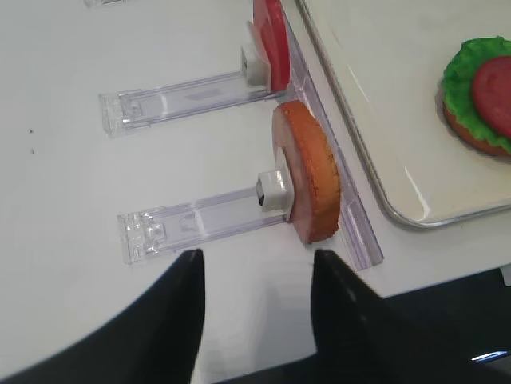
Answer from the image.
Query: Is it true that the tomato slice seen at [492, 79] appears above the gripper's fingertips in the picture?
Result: yes
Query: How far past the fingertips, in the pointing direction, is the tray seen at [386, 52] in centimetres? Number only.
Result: 28.4
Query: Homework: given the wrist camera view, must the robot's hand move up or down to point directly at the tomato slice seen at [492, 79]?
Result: up
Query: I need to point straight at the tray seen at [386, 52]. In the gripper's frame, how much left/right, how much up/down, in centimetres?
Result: 12.4 to the right and 4.1 up
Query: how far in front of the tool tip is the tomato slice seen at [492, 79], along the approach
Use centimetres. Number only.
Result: 22.5
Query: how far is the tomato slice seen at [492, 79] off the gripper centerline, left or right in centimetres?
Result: 19.5 to the right
